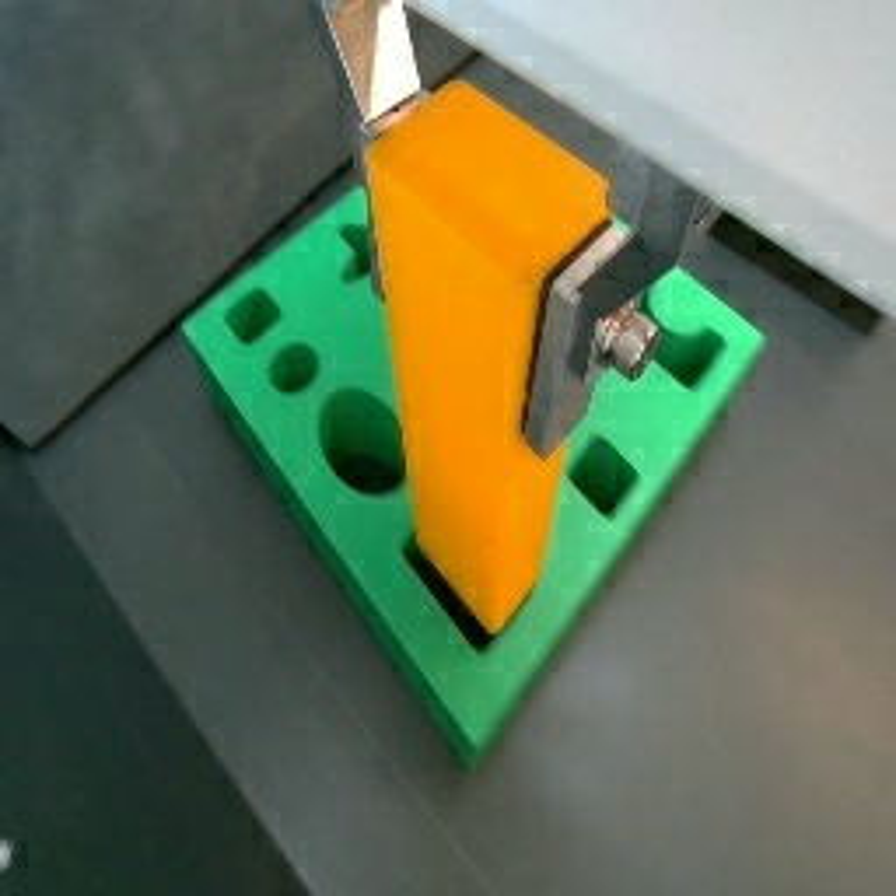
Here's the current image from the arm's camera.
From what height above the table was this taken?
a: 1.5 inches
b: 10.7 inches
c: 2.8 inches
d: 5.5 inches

b

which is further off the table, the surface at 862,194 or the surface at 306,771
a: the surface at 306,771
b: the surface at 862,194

b

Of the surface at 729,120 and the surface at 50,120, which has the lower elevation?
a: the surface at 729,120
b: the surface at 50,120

b

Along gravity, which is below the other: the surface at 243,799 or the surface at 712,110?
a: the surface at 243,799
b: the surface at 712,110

a

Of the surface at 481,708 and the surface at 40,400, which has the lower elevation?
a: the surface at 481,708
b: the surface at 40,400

b

